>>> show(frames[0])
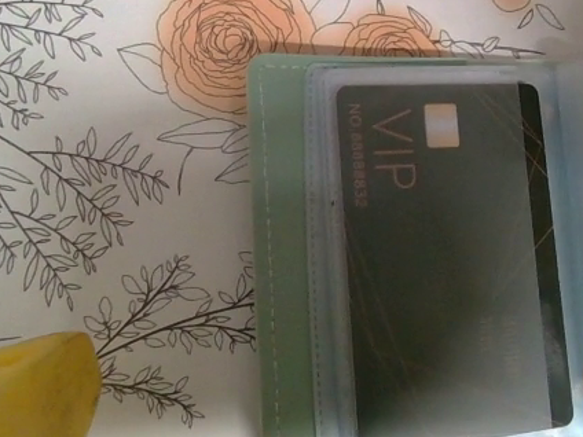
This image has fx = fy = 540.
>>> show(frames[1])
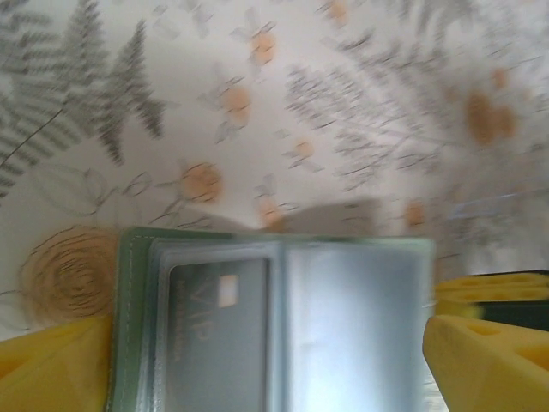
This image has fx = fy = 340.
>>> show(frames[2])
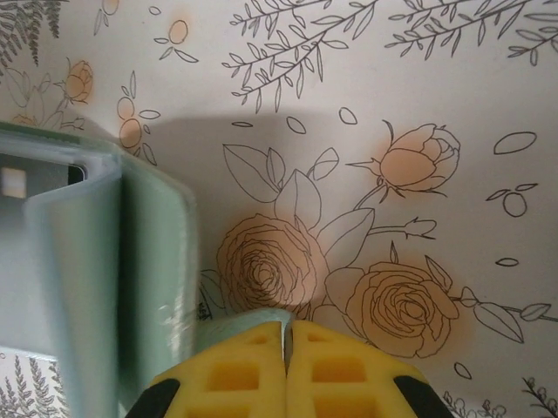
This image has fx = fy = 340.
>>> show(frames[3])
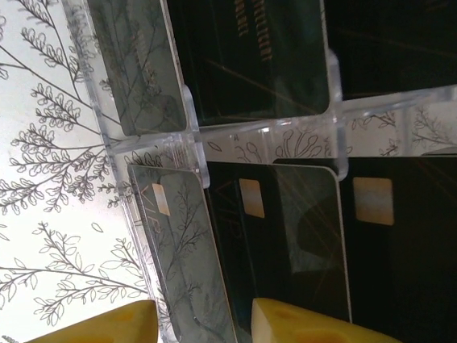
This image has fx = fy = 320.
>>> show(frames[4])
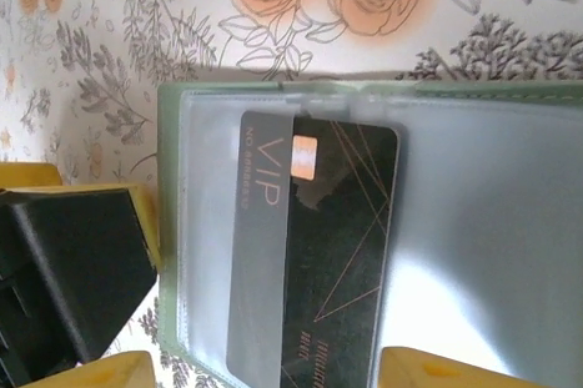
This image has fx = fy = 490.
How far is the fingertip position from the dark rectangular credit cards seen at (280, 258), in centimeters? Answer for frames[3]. 2.8 cm
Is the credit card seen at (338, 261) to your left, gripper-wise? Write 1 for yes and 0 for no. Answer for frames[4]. 0
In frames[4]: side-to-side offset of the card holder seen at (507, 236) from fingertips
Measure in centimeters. 5.1 cm right
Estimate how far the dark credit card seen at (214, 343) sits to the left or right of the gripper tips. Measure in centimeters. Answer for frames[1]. 2.6 cm left
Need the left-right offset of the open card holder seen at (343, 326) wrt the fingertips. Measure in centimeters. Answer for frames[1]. 3.0 cm right
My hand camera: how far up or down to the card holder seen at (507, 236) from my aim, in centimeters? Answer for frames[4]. 1.9 cm up
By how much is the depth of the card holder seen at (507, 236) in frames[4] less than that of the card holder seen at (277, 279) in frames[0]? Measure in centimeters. 2.1 cm
